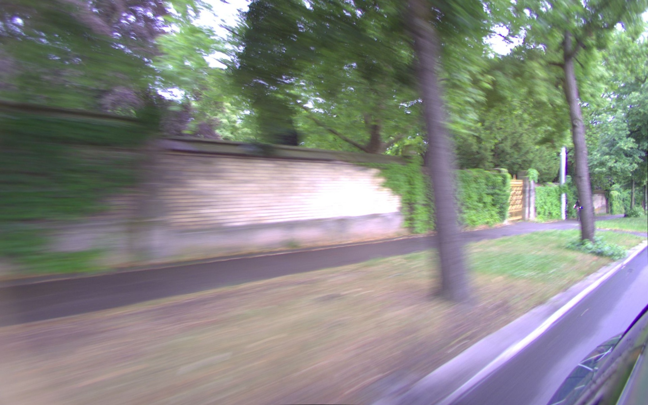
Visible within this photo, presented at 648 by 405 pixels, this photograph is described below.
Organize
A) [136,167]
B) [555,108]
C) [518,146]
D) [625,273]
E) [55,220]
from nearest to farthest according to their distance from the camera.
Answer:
[55,220], [136,167], [625,273], [555,108], [518,146]

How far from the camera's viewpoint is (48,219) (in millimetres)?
5479

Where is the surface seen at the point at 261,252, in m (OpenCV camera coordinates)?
(-1.33, 1.18, 7.68)

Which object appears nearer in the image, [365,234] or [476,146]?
[365,234]

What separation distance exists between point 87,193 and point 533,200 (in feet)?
74.1

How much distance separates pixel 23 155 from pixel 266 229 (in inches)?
184

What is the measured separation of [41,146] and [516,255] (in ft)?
29.4

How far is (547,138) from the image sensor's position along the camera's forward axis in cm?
1242

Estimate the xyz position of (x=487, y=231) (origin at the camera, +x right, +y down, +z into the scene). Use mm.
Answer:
(7091, 1318, 14128)

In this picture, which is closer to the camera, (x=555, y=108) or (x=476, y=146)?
(x=555, y=108)

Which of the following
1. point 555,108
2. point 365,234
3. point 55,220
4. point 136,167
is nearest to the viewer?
point 55,220

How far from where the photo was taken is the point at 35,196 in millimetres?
5295

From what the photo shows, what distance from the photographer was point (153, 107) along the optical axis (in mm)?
6273

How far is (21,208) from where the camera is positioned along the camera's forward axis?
16.9ft

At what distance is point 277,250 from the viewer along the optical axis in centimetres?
798

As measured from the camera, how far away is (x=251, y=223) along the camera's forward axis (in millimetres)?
7993

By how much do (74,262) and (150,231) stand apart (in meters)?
1.21

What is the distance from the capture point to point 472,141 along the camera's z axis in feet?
70.6

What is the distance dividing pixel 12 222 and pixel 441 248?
8765 millimetres

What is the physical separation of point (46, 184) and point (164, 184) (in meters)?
1.83

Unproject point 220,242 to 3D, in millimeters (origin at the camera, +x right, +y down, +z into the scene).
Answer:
(-2205, 933, 7429)

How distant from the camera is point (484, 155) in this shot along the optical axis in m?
21.2
